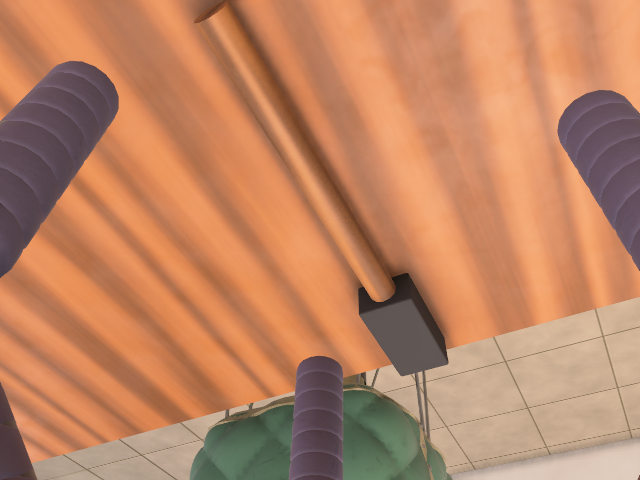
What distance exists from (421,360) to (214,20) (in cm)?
31.2

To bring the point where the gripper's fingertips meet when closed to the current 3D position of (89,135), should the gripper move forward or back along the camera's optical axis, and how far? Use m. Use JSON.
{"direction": "back", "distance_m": 0.033}

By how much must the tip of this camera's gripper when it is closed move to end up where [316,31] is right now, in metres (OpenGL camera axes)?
(-0.005, 0.114, -0.187)

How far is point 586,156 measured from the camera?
0.098 meters

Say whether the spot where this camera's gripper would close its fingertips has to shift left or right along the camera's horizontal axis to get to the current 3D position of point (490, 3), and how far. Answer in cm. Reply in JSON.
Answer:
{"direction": "right", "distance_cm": 9.1}

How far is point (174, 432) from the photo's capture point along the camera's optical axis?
7.761 feet

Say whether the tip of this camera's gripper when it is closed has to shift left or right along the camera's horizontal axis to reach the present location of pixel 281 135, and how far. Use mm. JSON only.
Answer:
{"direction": "left", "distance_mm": 26}

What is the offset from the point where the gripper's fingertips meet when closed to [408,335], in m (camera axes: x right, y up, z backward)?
(0.069, -0.082, -0.316)

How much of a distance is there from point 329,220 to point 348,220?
0.045 feet

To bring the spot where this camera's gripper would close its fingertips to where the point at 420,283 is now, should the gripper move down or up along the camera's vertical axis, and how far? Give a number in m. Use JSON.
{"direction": "down", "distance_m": 0.041}

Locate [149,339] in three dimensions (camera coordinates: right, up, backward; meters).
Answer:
(-0.156, -0.091, -0.508)

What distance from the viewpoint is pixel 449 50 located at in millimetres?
322

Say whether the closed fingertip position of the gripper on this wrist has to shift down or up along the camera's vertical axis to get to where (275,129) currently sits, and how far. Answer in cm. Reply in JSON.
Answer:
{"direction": "up", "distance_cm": 6.1}

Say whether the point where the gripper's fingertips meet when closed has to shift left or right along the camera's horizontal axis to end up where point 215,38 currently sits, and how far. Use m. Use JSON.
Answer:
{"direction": "left", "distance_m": 0.059}

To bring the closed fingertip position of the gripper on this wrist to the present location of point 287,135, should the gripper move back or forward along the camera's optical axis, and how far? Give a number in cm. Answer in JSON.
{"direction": "forward", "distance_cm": 20.8}

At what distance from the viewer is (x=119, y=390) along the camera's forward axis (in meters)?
0.564

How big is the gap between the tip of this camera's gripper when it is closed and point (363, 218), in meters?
0.278

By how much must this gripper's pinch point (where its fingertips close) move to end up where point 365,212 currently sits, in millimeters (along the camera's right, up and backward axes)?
(30, 14, -273)

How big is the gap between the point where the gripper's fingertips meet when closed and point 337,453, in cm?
6.2
